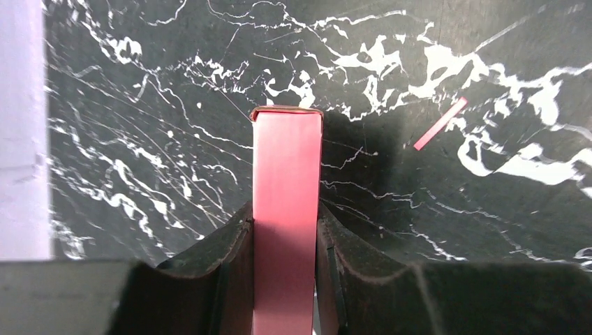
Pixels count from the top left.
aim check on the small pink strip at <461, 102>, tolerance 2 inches No.
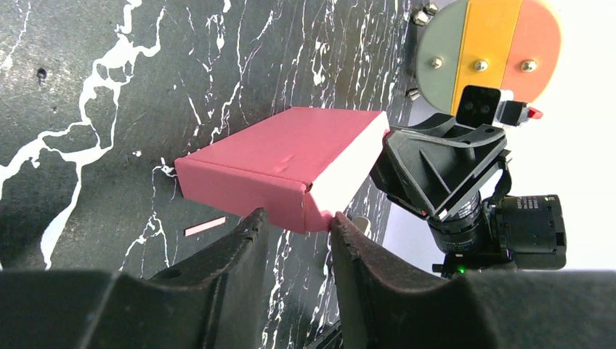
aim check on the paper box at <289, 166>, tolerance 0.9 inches Yes.
